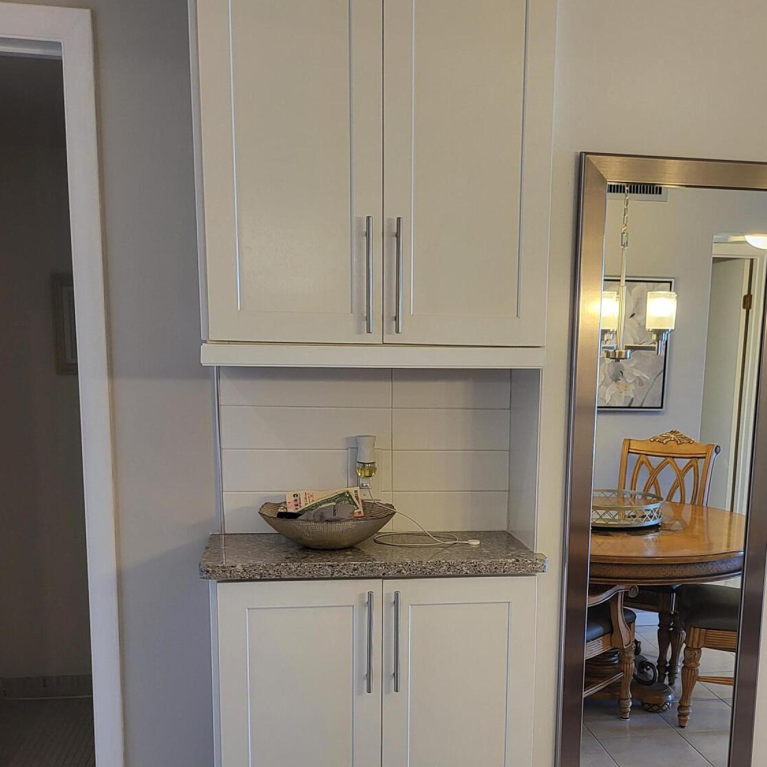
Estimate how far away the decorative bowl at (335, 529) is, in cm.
210.9
